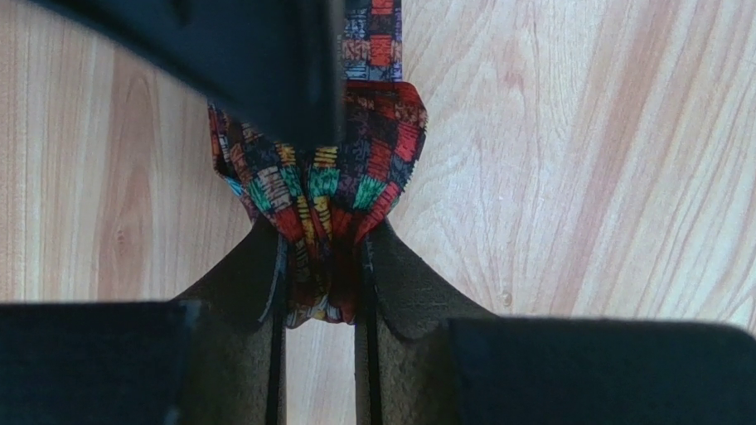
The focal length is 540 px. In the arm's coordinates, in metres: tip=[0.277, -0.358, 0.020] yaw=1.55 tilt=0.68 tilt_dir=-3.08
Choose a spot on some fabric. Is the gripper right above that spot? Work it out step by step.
Fabric: pixel (326, 190)
Going straight down, the gripper lands at: (331, 189)
Offset right in the picture ≈ 0.003 m
Offset up in the picture ≈ 0.015 m
Picture right, in the arm's axes = (cos(yaw), sin(yaw)) = (cos(1.55), sin(1.55)) = (0.021, 1.000)
Picture up, in the arm's axes = (-sin(yaw), cos(yaw)) = (-1.000, 0.021)
Move = offset right × picture right + offset up × picture up = 0.003 × (0.021, 1.000) + 0.015 × (-1.000, 0.021) = (-0.015, 0.003) m
New position = tip + move = (0.277, -0.358) + (-0.015, 0.003) = (0.262, -0.355) m
Length of the move = √((-0.015)² + 0.003²) = 0.015 m
Lined up (within 0.02 m)? 0.015 < 0.02, so yes
